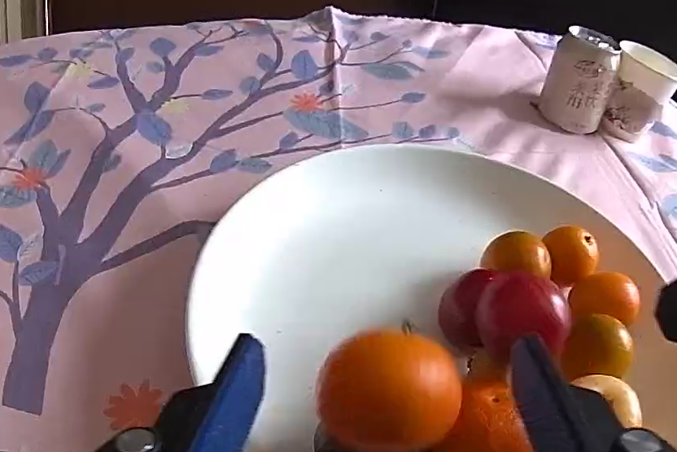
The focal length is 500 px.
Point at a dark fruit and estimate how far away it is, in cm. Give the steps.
Location: (459, 303)
Edge pixels: (454, 346), (475, 269)
Apparent size = √((475 − 454)² + (346 − 269)²) = 80 px
True size ≈ 3.8 cm
Depth = focal length × true size / apparent size = 500 × 3.8 / 80 = 23.8 cm
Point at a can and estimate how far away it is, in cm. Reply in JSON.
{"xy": [581, 72], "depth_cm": 41.3}
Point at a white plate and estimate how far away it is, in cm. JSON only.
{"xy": [351, 240], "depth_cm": 28.2}
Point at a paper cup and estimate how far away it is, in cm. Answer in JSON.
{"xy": [644, 82], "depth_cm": 41.5}
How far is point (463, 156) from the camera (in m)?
0.33
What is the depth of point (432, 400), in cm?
15.3
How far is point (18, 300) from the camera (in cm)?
21.6
